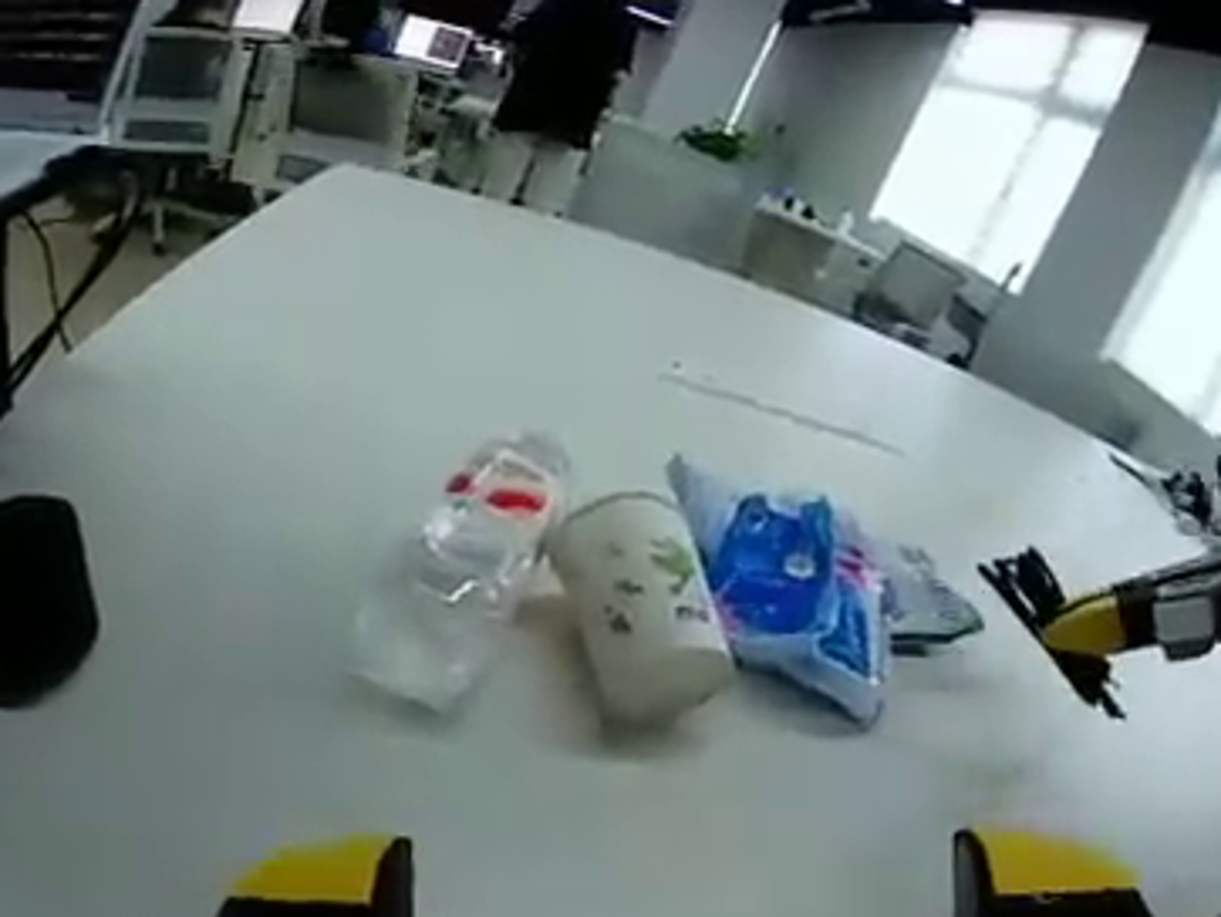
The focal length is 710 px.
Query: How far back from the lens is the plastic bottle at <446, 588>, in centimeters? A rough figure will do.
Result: Maybe 27 centimeters.
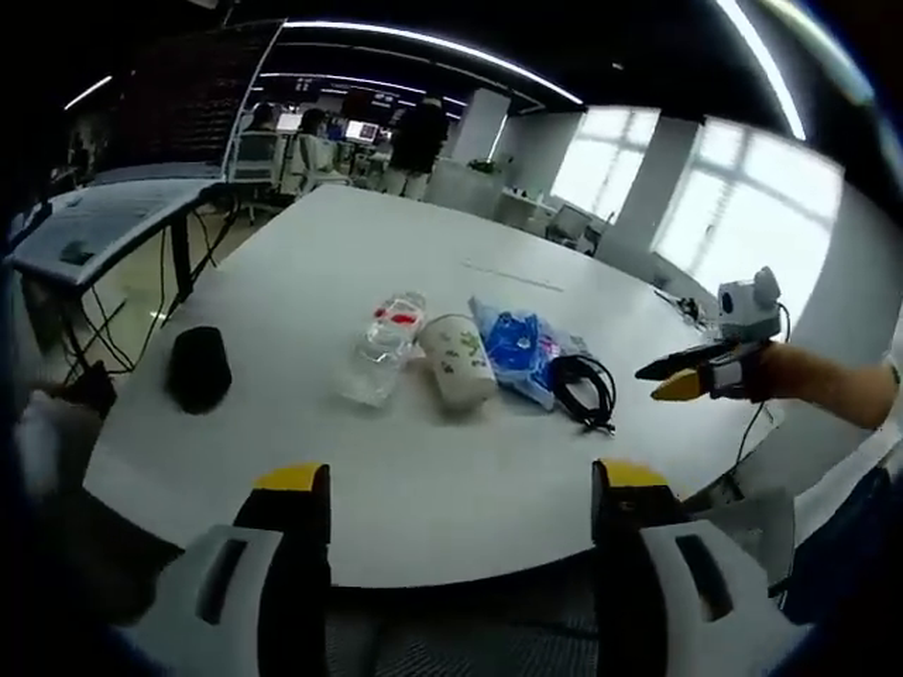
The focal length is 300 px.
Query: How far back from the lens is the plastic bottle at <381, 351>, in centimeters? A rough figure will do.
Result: Maybe 28 centimeters.
